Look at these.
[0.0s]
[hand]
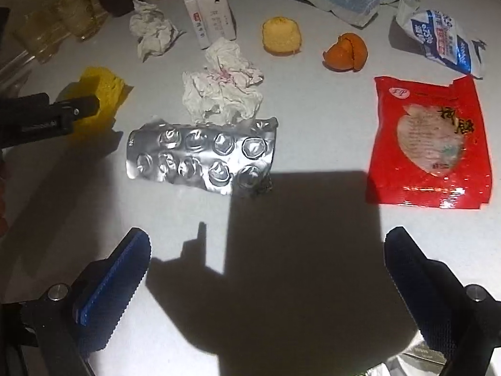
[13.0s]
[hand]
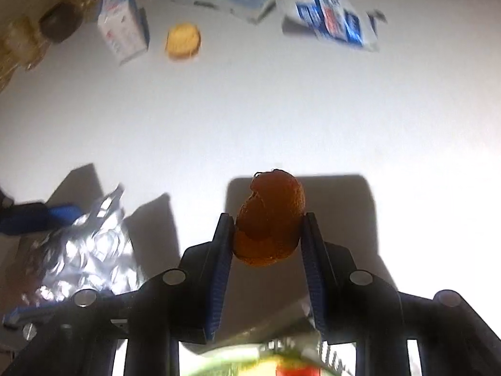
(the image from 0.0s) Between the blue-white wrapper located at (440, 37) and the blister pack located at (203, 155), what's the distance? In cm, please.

23.9

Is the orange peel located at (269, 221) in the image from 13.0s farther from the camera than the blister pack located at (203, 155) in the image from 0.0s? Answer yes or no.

no

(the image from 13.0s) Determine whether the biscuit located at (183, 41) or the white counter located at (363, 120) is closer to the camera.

white counter

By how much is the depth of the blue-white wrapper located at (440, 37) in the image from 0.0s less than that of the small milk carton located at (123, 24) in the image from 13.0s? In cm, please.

5.3

